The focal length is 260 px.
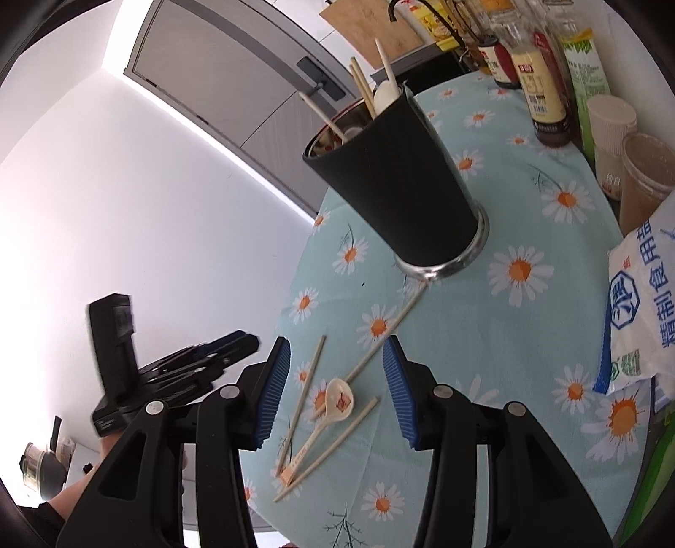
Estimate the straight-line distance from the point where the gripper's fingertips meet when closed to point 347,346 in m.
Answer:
0.164

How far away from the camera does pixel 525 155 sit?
22.8 cm

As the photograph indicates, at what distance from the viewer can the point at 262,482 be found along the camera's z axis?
25.1cm

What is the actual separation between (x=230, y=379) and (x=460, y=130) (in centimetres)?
149.8

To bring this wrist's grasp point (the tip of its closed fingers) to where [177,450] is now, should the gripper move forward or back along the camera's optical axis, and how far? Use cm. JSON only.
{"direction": "back", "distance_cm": 7.0}

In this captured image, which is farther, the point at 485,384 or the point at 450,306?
the point at 450,306

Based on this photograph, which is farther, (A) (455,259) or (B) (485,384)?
(A) (455,259)

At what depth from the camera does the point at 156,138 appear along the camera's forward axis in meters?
1.128

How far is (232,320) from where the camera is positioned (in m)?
1.437

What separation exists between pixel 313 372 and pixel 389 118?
0.277 m

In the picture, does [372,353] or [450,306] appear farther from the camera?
[372,353]

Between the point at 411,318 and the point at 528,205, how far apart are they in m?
0.175

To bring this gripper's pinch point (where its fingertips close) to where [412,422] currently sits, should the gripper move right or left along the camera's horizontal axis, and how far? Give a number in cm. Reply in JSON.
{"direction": "right", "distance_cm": 2.3}

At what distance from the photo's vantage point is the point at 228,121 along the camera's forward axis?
49.08 inches

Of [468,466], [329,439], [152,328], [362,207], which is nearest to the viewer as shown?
[468,466]

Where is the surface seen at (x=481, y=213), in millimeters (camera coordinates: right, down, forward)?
(156, -71, 238)

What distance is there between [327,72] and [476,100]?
34.56 inches

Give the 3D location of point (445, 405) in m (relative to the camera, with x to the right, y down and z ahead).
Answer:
(0.035, 0.039, 0.069)

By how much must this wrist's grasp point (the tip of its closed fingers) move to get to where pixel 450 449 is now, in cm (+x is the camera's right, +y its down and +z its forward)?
(2.9, 0.8, -7.7)

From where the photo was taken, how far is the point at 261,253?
1.632 m

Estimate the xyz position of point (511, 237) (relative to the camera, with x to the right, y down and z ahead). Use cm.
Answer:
(17.1, -4.2, 20.7)

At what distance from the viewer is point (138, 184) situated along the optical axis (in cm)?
106.5

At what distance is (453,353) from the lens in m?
0.199

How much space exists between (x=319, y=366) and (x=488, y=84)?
1.986 ft

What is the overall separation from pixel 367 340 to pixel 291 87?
4.251 ft

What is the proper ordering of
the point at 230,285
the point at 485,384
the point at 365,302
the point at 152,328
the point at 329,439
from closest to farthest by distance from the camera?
1. the point at 485,384
2. the point at 329,439
3. the point at 365,302
4. the point at 152,328
5. the point at 230,285

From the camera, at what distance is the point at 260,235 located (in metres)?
1.635
